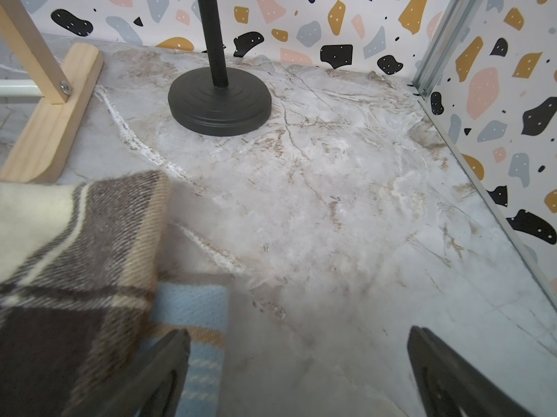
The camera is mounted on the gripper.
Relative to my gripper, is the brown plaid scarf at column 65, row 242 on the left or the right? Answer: Left
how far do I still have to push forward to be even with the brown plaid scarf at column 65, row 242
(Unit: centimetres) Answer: 4.2cm
